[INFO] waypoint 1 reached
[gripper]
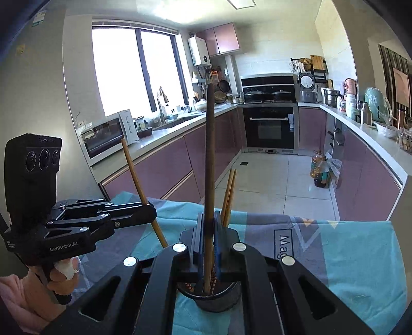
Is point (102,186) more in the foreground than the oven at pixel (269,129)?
yes

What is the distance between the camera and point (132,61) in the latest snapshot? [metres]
1.2 meters

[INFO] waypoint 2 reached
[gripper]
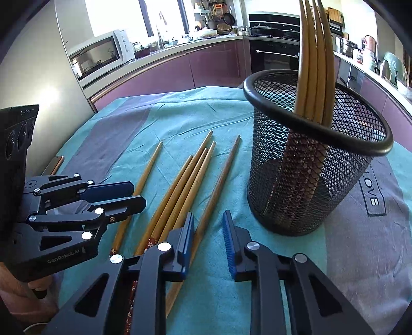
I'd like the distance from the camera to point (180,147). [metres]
0.2 meters

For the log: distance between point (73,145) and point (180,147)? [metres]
0.3 meters

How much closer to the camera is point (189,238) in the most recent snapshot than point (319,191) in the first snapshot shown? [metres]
1.2 meters

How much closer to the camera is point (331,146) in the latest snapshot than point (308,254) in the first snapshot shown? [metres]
0.2 meters

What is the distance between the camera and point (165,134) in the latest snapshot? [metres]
0.2 meters

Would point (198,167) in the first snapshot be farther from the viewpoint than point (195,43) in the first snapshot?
no

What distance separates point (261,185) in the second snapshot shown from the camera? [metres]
0.1 meters

